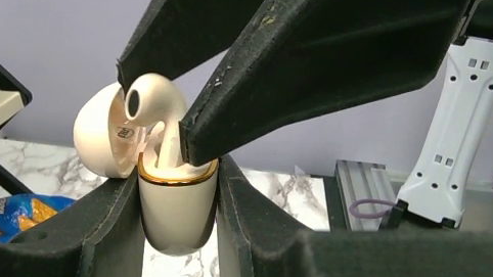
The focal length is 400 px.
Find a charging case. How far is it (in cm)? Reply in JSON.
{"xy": [177, 195], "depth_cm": 10.5}
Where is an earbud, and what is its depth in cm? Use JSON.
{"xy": [153, 100], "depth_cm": 11.1}
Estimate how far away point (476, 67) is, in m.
0.399
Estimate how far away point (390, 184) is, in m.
0.732
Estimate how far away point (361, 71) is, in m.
0.118
